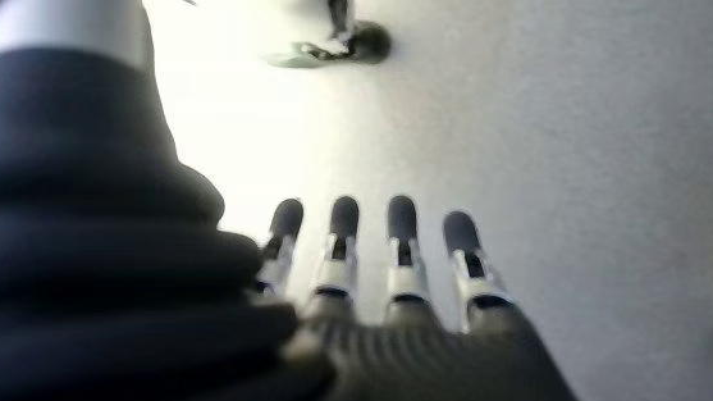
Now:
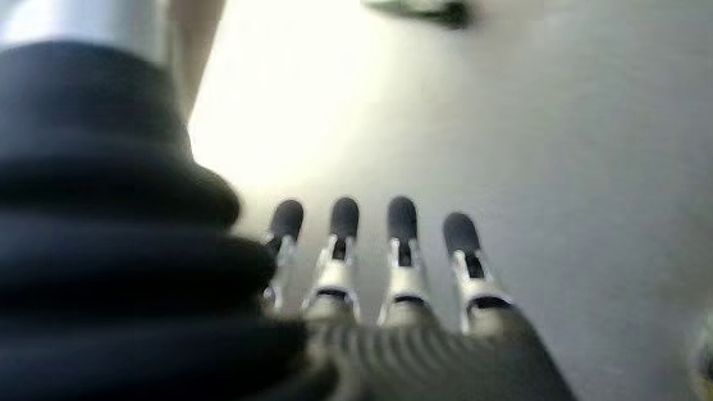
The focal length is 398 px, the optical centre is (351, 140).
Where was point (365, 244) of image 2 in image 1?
hidden
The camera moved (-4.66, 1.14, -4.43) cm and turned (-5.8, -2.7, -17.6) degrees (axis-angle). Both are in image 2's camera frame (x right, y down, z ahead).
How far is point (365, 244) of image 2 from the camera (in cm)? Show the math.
Same point in image 1: hidden, so can't triangulate
Depth ≈ 61.7 cm
